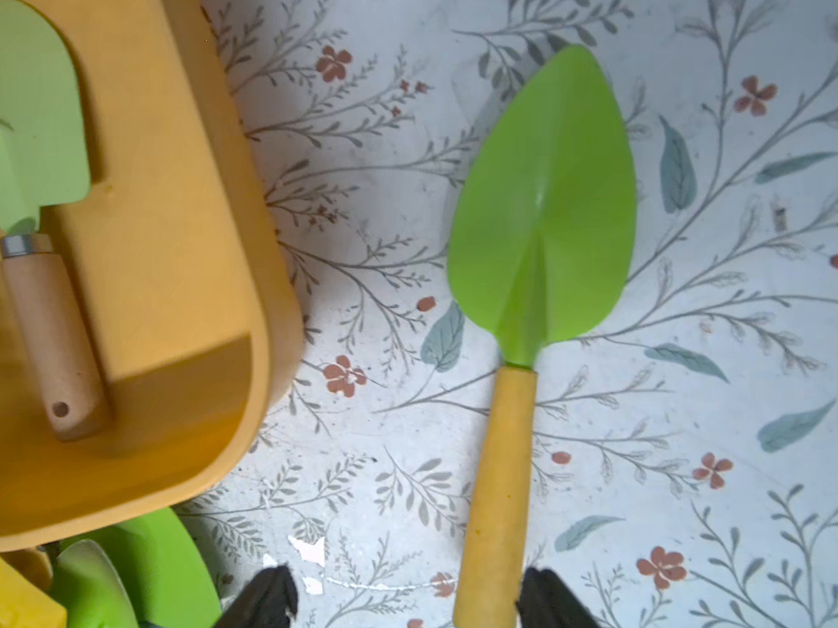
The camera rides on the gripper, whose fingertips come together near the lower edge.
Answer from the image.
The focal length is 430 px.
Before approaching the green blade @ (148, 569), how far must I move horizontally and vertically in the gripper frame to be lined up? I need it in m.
left 0.137m, down 0.109m
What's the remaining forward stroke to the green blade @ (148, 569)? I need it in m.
0.088m
